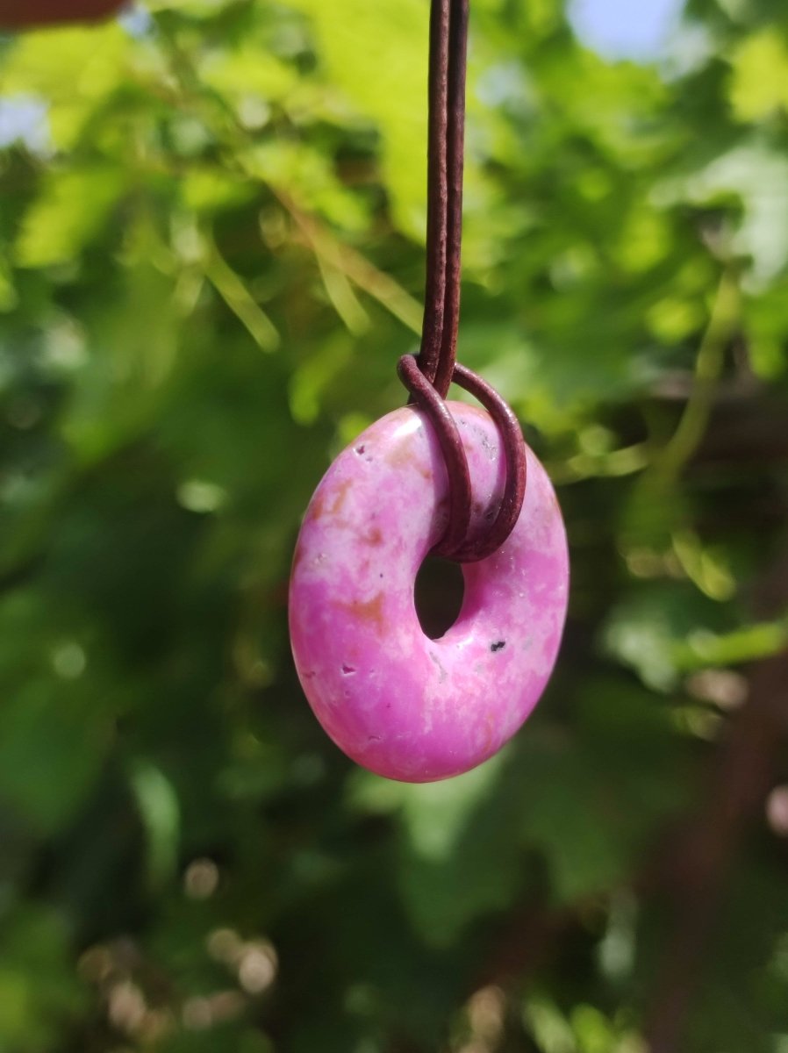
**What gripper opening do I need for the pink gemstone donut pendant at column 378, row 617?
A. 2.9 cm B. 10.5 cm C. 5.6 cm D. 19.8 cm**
A. 2.9 cm

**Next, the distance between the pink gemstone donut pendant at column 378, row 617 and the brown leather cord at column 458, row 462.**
1.4 cm.

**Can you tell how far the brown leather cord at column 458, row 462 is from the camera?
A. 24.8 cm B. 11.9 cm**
B. 11.9 cm

